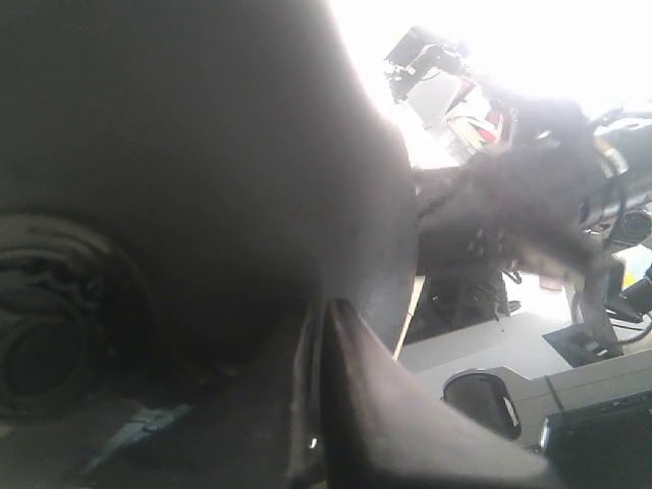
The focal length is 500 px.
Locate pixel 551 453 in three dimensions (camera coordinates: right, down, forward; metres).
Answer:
(0.225, 0.230, 0.502)

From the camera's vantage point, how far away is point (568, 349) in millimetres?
1230

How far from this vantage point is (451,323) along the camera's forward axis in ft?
4.712

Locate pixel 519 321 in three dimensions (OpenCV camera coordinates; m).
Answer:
(0.520, 0.266, 1.347)

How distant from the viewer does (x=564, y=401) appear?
0.510m

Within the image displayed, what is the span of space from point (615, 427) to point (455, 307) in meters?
0.961

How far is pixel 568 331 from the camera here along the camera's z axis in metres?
1.272

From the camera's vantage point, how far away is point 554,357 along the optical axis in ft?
3.967

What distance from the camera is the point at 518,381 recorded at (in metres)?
0.538

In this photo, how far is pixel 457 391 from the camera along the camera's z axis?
22.39 inches

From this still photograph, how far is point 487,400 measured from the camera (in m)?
0.550

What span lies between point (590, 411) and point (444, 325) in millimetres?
952

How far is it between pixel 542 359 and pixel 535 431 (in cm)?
77.8

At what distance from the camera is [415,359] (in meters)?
1.367

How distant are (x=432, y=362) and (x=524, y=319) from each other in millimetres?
272

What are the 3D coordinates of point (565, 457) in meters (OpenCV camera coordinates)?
(0.239, 0.233, 0.500)

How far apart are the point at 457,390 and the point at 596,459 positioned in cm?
14.4
